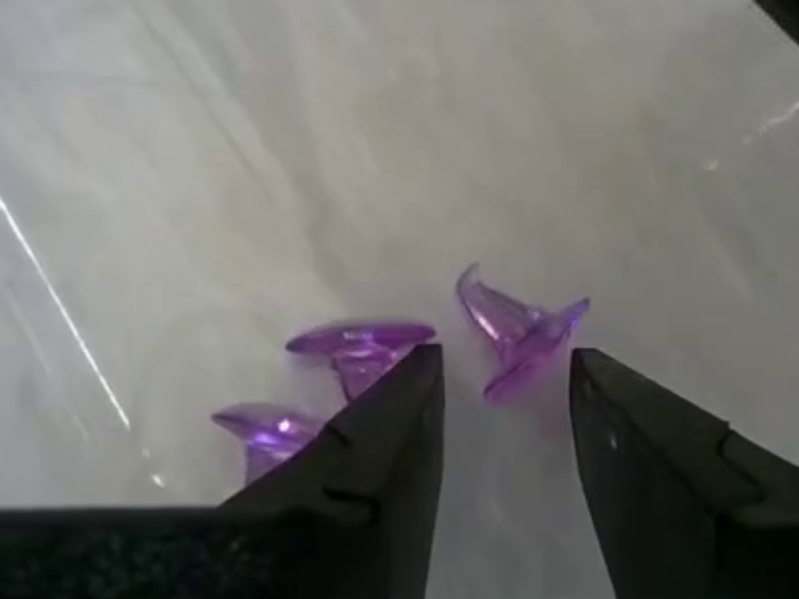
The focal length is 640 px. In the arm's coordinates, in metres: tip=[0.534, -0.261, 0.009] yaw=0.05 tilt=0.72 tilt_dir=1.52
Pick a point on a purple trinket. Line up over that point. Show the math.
Purple trinket: pixel (503, 346)
Where the gripper would land: (508, 376)
Offset right in the image: about -0.001 m
Offset up in the image: about 0.005 m
Image right, in the arm's axes = (cos(yaw), sin(yaw)) = (cos(0.05), sin(0.05)) = (0.999, 0.050)
Image up, in the arm's axes = (-sin(yaw), cos(yaw)) = (-0.050, 0.999)
Move = offset right * image right + offset up * image up = -0.001 * (0.999, 0.050) + 0.005 * (-0.050, 0.999) = (-0.001, 0.005) m
Goal = tip + move = (0.534, -0.261) + (-0.001, 0.005) = (0.533, -0.256) m
Distance to move = sqrt((-0.001)^2 + 0.005^2) = 0.005 m
Already lined up (within 0.02 m)? 0.005 < 0.02, so yes
